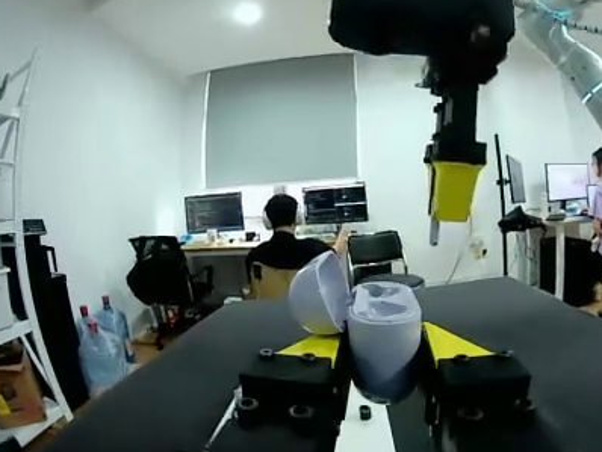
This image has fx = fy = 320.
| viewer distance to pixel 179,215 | 313.0 cm |
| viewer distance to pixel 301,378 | 7.5 cm |
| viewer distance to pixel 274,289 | 170.7 cm |
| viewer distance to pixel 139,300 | 198.0 cm |
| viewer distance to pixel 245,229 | 306.1 cm |
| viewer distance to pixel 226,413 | 29.3 cm |
